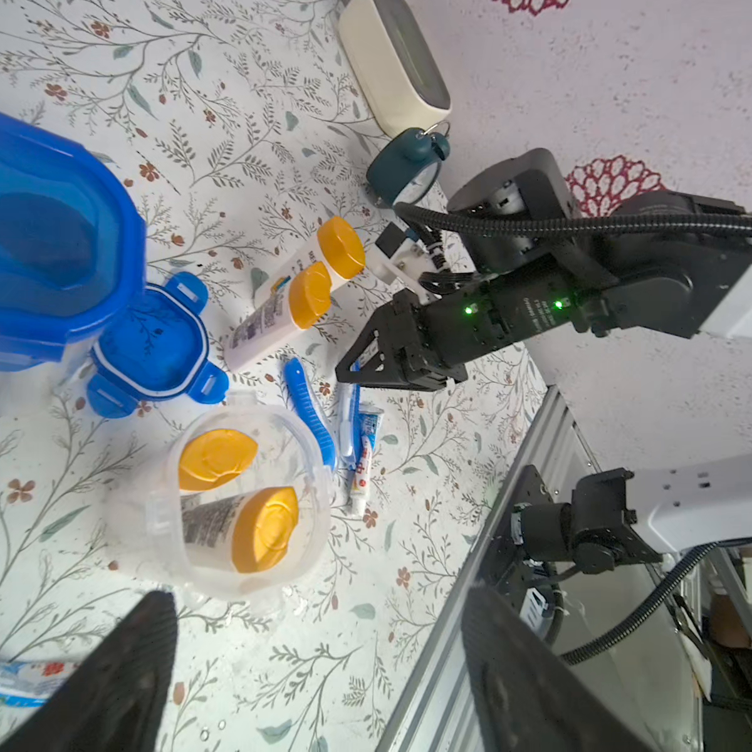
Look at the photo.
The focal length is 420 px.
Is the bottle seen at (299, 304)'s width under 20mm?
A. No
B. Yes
A
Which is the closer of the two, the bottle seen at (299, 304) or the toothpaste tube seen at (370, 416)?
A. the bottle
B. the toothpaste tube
A
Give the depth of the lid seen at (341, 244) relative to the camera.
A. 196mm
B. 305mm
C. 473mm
B
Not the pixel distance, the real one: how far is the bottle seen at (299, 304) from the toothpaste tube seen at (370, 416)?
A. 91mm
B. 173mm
B
